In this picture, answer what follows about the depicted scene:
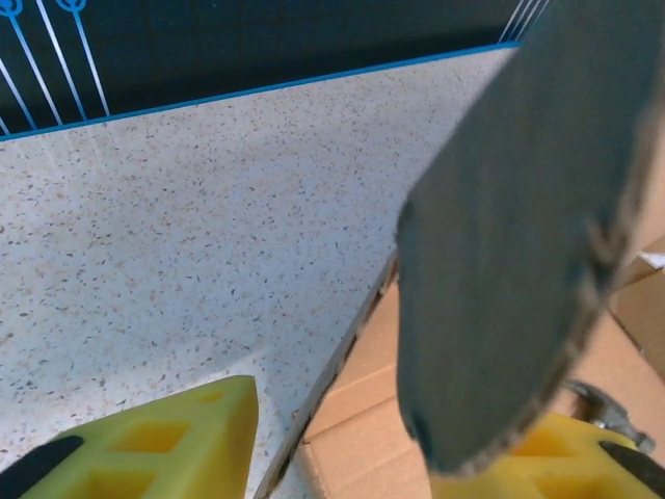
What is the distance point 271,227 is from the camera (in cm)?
30.9

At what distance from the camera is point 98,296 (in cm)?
25.4

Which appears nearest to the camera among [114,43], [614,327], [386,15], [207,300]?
[207,300]

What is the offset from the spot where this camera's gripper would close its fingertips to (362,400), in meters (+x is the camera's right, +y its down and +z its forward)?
(0.016, 0.056, 0.147)

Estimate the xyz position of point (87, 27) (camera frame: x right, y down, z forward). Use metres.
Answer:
(-0.175, -0.158, 0.286)

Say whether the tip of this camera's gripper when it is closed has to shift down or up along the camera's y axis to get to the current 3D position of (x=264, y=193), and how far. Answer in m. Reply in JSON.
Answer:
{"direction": "up", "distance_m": 0.078}

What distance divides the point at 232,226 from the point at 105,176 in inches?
4.04

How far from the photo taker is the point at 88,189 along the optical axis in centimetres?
29.2

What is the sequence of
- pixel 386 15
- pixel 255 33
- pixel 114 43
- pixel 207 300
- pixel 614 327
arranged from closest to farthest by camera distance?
pixel 207 300 → pixel 114 43 → pixel 614 327 → pixel 255 33 → pixel 386 15

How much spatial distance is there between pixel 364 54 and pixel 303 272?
285mm

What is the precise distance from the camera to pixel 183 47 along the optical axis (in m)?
0.33

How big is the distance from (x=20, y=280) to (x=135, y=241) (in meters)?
0.07

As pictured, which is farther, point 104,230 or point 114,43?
point 114,43

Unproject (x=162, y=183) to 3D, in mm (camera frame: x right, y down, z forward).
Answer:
(-130, -50, 308)

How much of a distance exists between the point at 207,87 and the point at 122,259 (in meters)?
0.19

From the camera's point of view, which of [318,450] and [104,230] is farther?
[104,230]

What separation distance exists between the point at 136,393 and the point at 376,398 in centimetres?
14.1

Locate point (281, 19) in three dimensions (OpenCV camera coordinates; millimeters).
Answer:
(-46, -206, 360)

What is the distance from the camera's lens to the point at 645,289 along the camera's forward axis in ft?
0.99

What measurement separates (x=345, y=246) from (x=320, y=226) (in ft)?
0.09

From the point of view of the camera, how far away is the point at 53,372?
0.23m

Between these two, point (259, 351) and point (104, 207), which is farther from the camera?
point (104, 207)

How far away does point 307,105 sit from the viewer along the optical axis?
388 mm

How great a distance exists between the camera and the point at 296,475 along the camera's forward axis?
0.744 ft

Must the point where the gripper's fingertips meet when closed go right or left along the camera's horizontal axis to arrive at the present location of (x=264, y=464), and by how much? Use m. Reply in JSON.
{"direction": "left", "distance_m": 0.040}

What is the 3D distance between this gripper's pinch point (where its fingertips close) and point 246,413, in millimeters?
23

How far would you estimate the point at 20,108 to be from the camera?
0.999ft
